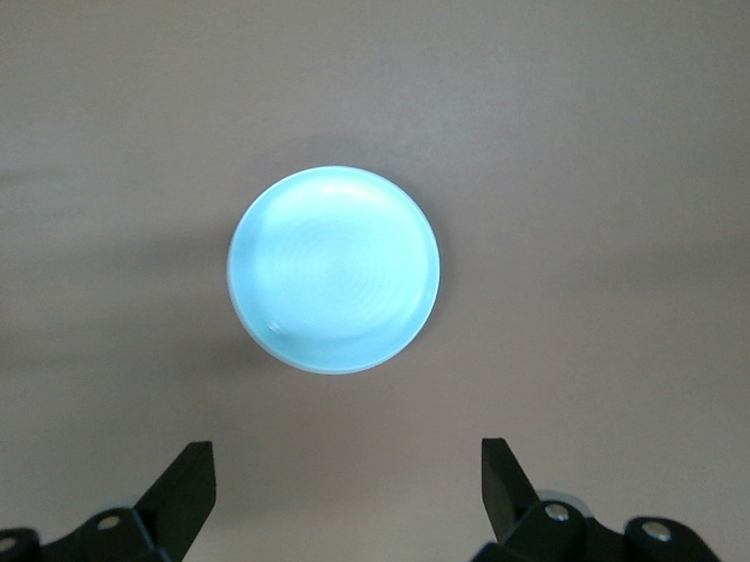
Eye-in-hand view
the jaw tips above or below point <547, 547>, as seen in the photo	Above.
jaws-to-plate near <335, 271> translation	Left: 0.025 metres, up: 0.041 metres, forward: 0.259 metres.
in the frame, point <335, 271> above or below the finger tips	Above.
